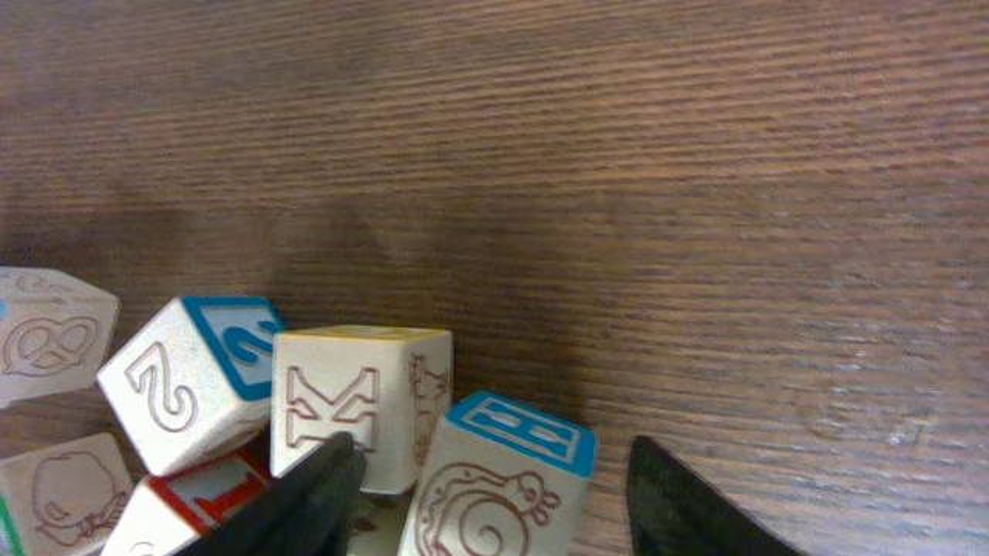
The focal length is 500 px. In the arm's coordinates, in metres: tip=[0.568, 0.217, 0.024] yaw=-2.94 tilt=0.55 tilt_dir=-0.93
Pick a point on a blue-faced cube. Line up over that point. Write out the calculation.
Blue-faced cube: pixel (510, 462)
Where the gripper would land: (488, 460)
Error right in the picture ≈ 0.004 m
Error up in the picture ≈ 0.000 m
Picture right, in the arm's axes = (cos(yaw), sin(yaw)) = (cos(-2.94), sin(-2.94)) = (-0.980, -0.200)
Picture up, in the arm's axes = (-sin(yaw), cos(yaw)) = (0.200, -0.980)
Move = error right * picture right + error up * picture up = 0.004 * (-0.980, -0.200) + 0.000 * (0.200, -0.980) = (-0.004, -0.001) m
New position = tip + move = (0.568, 0.217) + (-0.004, -0.001) = (0.564, 0.216) m
Length of the move = sqrt((-0.004)^2 + (-0.001)^2) = 0.004 m
Already lined up (within 0.02 m)? 0.004 < 0.02, so yes
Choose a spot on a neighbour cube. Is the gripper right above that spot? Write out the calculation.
Neighbour cube: pixel (187, 377)
Where the gripper would land: (488, 460)
Error right in the picture ≈ -0.070 m
Error up in the picture ≈ 0.012 m
Picture right, in the arm's axes = (cos(yaw), sin(yaw)) = (cos(-2.94), sin(-2.94)) = (-0.980, -0.200)
Picture up, in the arm's axes = (-sin(yaw), cos(yaw)) = (0.200, -0.980)
Move = error right * picture right + error up * picture up = -0.070 * (-0.980, -0.200) + 0.012 * (0.200, -0.980) = (0.071, 0.002) m
New position = tip + move = (0.568, 0.217) + (0.071, 0.002) = (0.639, 0.219) m
Length of the move = sqrt(0.071^2 + 0.002^2) = 0.071 m
Lined up (within 0.02 m)? 0.071 >= 0.02, so no
